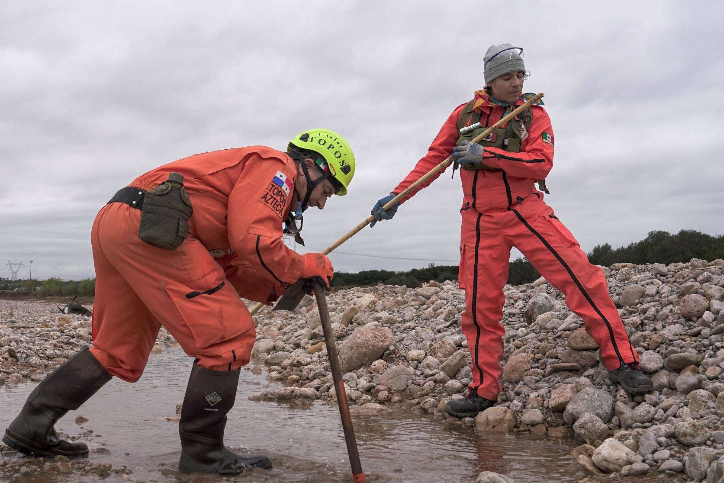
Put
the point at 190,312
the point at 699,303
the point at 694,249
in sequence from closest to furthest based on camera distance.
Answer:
the point at 190,312 → the point at 699,303 → the point at 694,249

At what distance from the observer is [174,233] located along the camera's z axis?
124 inches

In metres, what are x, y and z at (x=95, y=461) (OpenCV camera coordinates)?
(-1.47, 1.21, 3.63)

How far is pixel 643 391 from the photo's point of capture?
4346 mm

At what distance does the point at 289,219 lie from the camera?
3.75 m

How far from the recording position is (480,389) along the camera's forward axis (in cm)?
487

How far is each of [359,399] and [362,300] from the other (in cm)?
527

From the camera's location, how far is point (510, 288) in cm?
886

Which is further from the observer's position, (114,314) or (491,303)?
(491,303)

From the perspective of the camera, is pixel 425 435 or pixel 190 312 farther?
pixel 425 435

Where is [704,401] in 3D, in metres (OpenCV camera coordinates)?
(2.05, 0.96, 3.92)

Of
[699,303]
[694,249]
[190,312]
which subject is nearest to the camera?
[190,312]

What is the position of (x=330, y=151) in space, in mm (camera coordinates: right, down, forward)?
(-172, -498, 3667)

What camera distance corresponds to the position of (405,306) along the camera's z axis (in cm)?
967

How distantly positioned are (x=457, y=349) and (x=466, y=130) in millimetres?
2348

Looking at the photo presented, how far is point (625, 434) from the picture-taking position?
384 cm

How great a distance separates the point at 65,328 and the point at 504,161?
27.8ft

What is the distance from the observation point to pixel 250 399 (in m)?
5.90

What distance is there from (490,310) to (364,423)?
1253mm

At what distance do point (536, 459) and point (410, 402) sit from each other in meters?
1.88

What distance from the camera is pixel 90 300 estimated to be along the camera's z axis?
24511 millimetres

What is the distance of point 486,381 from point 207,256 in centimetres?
245
